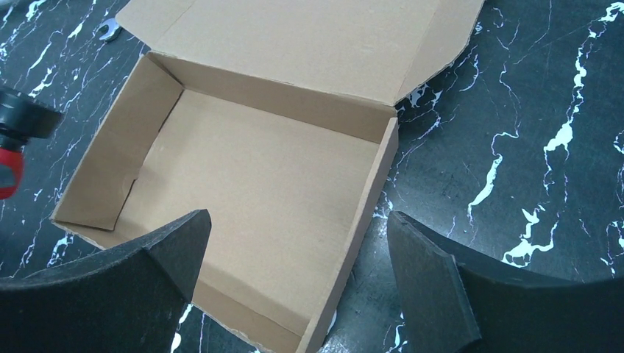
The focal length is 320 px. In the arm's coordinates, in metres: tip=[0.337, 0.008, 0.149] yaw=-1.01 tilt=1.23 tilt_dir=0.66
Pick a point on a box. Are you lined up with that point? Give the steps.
Box: pixel (248, 130)
Where the gripper would land, going straight down: (342, 251)
Error right in the picture ≈ -0.093 m
Error up in the picture ≈ 0.126 m
Picture right, in the arm's axes = (cos(yaw), sin(yaw)) = (cos(-1.01), sin(-1.01)) = (0.532, -0.847)
Picture up, in the arm's axes = (-sin(yaw), cos(yaw)) = (0.847, 0.532)
Move = error right × picture right + error up × picture up = -0.093 × (0.532, -0.847) + 0.126 × (0.847, 0.532) = (0.057, 0.146) m
Target = tip + move = (0.337, 0.008) + (0.057, 0.146) = (0.394, 0.154) m
Length of the move = √(0.057² + 0.146²) = 0.157 m
Lined up (within 0.02 m)? 0.157 ≥ 0.02, so no
